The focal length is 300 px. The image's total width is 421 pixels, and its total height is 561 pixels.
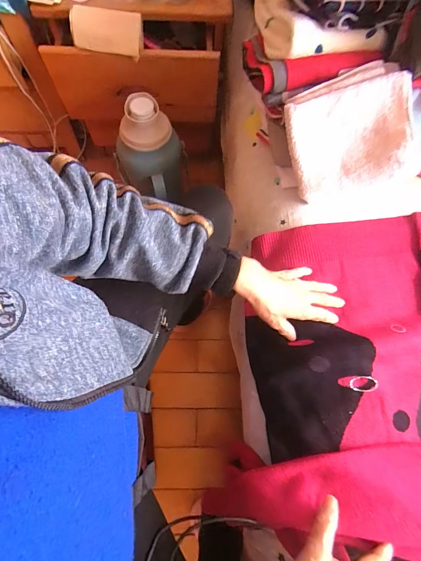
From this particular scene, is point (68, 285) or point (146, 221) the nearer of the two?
point (68, 285)

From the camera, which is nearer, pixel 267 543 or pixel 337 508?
pixel 337 508

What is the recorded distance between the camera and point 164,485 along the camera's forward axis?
2.348 feet

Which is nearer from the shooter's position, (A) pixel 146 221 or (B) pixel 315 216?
(A) pixel 146 221

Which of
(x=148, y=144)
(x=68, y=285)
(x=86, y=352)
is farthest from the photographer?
(x=148, y=144)

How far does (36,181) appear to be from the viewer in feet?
0.782

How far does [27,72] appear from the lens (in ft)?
2.444

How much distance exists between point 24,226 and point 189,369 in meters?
0.666

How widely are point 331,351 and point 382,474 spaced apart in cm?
16.3

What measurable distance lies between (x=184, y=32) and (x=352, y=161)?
587mm

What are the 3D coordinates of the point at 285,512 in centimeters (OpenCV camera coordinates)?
(9.3, 28.9, 37.3)

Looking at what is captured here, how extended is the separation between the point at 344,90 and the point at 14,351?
519 millimetres

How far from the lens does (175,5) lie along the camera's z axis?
2.079 ft

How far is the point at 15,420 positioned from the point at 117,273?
200mm

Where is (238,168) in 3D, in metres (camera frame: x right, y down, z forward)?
(0.063, -0.256, 0.703)

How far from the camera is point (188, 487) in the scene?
0.717 m

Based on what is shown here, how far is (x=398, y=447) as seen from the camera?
1.327 ft

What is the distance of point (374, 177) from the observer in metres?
0.475

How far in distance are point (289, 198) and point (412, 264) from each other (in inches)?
9.25

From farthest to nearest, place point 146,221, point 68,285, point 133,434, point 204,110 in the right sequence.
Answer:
point 204,110
point 133,434
point 146,221
point 68,285

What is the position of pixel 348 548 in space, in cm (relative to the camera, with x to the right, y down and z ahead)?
(16.6, 32.2, 35.8)

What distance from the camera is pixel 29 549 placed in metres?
0.169

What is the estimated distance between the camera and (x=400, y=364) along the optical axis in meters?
0.445
